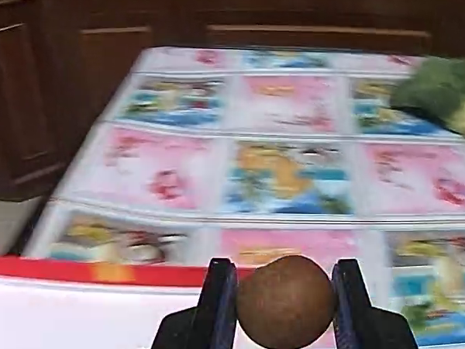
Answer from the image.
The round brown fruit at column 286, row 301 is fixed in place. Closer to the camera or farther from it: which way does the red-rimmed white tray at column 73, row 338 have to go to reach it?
Closer
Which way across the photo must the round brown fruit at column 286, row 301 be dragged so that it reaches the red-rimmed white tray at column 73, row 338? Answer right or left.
Left
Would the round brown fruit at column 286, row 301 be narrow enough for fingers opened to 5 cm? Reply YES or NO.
YES
